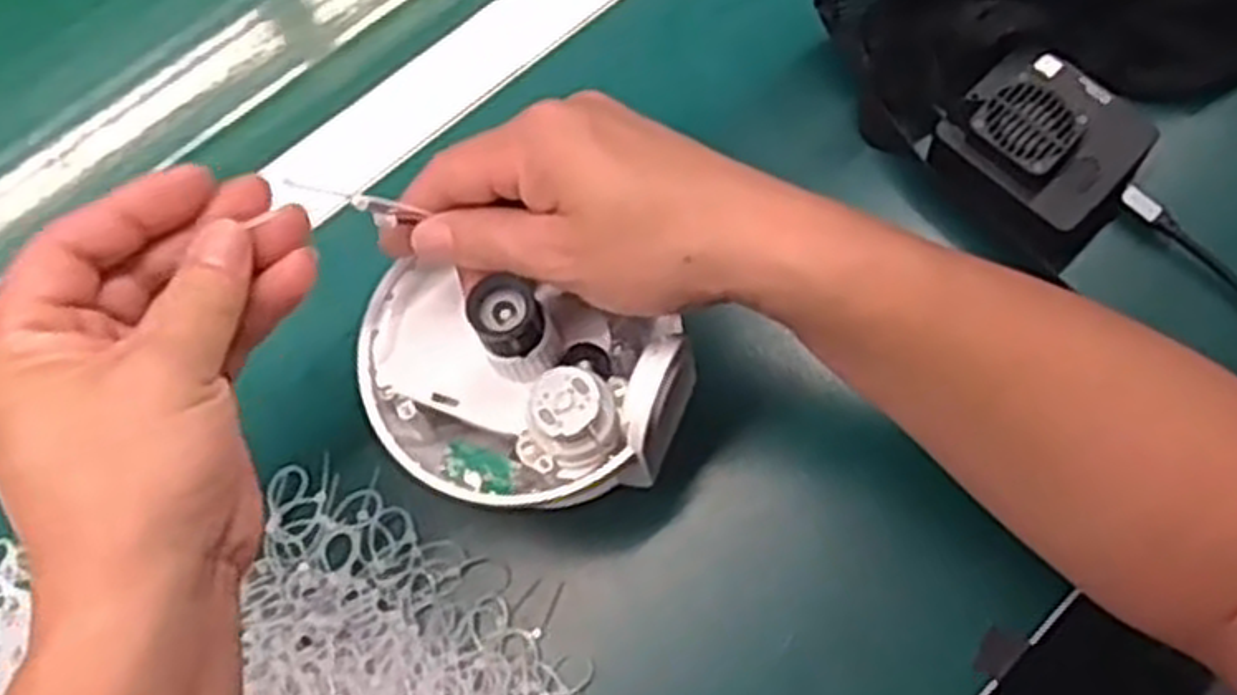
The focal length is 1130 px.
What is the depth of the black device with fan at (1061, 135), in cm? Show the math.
Edge pixels: (967, 92), (1121, 200)
True size ~ 8.5 cm
Apparent size = sqrt((1121 - 967)**2 + (200 - 92)**2) = 188 px
Depth = focal length * true size / apparent size = 1130 * 8.5 / 188 = 51.1 cm
